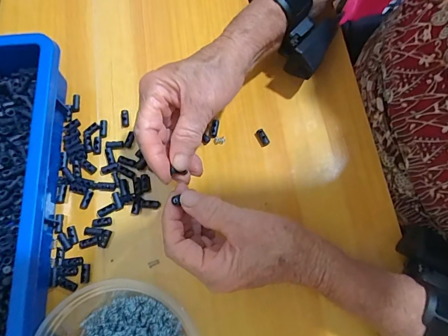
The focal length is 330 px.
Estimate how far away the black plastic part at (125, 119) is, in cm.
36.6
